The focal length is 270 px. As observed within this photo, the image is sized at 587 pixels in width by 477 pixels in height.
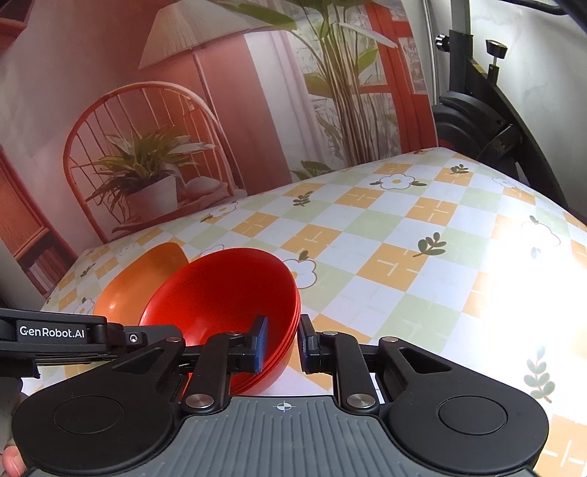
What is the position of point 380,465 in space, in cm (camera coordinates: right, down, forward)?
(1.8, 3.8, 3.7)

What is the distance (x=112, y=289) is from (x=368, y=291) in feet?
1.062

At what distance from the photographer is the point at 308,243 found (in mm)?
338

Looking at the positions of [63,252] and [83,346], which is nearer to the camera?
[83,346]

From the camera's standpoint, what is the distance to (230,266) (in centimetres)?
19.4

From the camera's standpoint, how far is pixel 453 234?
26.6cm

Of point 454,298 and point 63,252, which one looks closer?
point 454,298

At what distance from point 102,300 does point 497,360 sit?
1.420 ft

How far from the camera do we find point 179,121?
52.2 cm

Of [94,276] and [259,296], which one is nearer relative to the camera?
[259,296]

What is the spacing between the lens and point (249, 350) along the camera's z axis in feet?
0.308

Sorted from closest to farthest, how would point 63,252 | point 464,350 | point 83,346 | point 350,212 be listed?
point 83,346 → point 464,350 → point 350,212 → point 63,252

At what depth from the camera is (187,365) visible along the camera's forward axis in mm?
84

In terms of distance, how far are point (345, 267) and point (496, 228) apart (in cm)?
19.4

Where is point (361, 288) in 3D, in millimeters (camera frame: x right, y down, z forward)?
(76, 30, 255)

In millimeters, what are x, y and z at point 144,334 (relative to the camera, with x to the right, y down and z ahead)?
(-82, 47, 145)

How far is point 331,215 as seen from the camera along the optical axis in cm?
37.1

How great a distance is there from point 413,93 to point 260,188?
459 mm

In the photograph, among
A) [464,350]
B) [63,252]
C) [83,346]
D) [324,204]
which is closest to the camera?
[83,346]

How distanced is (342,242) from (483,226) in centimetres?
17.9

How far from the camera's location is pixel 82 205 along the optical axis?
0.574 m

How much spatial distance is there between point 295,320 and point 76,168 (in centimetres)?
68.1

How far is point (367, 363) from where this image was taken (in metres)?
0.087
